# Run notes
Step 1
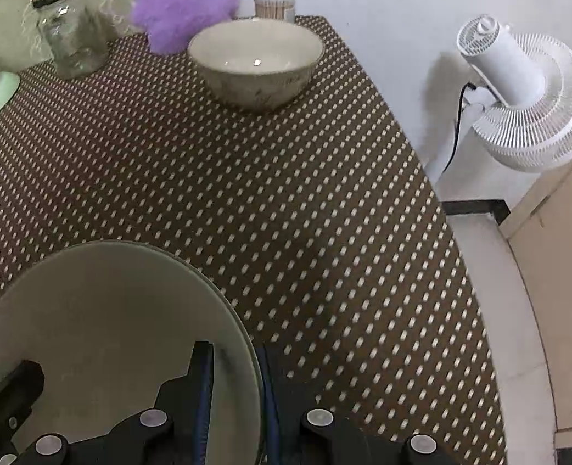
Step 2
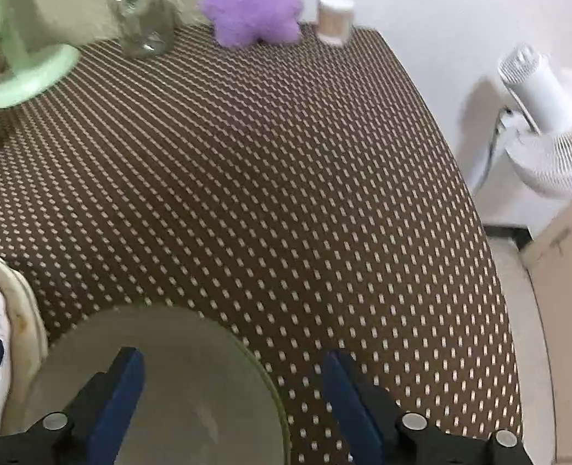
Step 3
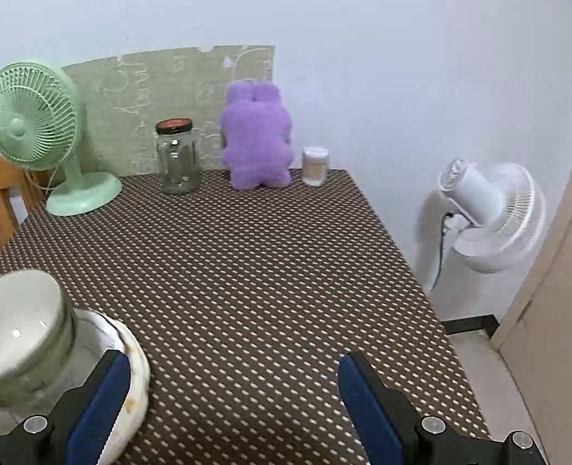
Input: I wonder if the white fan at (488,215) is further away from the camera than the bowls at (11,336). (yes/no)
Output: Yes.
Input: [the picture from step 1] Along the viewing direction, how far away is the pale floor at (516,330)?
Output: 973 millimeters.
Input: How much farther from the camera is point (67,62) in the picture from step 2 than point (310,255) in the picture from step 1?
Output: 164 millimeters.
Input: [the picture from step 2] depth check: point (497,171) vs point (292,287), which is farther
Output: Point (497,171).
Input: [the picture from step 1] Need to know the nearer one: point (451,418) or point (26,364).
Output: Point (26,364).
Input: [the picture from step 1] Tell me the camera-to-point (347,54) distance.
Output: 409 millimeters.
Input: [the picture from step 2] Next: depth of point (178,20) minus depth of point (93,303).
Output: 259 millimeters.
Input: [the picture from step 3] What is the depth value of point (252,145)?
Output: 625 millimeters.
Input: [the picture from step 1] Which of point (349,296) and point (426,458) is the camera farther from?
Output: Point (349,296).
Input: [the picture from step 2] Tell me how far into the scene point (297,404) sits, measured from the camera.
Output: 197 millimeters.
